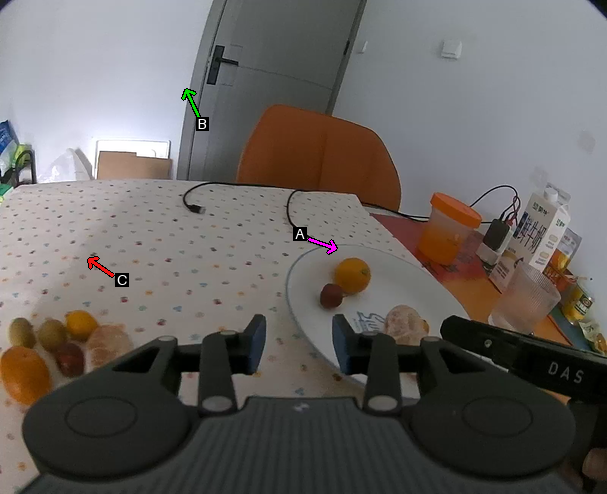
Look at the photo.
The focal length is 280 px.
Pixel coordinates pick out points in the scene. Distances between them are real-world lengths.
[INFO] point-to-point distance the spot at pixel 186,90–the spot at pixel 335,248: 1.459 meters
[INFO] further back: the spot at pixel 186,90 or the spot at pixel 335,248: the spot at pixel 186,90
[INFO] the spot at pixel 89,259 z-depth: 0.235 meters
